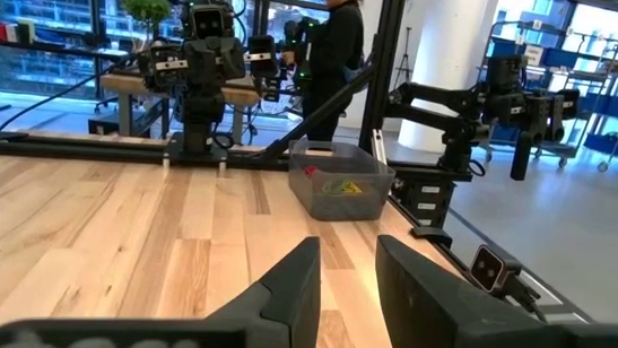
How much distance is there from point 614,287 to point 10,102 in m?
5.431

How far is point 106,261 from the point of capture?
404 millimetres

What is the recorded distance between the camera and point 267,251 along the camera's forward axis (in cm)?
46.5

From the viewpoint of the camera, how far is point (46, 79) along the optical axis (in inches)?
156.68

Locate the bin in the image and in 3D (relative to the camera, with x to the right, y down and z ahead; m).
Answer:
(333, 206), at (0.039, 0.051, 0.573)

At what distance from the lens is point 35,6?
152.13 inches

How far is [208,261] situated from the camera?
428 millimetres

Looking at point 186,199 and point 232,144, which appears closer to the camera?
point 186,199

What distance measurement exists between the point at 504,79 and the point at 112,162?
847 millimetres

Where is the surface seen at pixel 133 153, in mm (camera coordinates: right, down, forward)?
(-341, -40, 724)

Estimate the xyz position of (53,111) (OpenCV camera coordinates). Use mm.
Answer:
(-2613, -639, 3818)

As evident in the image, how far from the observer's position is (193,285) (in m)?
0.383

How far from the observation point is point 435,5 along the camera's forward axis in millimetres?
3689

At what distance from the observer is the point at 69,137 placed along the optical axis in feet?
2.529

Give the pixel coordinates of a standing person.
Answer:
(333, 50)

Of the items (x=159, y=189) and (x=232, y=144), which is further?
(x=232, y=144)

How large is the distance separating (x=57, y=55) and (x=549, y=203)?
17.003 feet

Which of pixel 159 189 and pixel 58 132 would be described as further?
pixel 58 132

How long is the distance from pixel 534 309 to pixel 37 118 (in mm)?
4206
